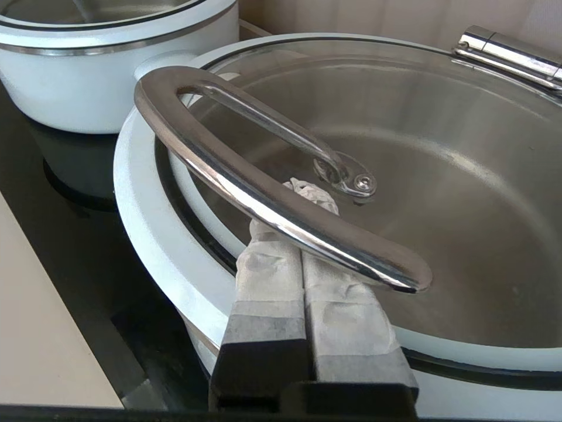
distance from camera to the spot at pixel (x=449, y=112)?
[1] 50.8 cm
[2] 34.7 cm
2
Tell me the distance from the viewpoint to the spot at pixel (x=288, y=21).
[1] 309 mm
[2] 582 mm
2
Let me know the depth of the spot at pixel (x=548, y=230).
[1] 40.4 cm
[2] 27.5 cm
2
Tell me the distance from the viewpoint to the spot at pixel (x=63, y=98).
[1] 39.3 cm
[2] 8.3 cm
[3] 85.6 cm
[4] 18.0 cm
1
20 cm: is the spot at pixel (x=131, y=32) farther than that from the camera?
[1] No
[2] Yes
2
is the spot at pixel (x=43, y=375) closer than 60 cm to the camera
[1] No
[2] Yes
2
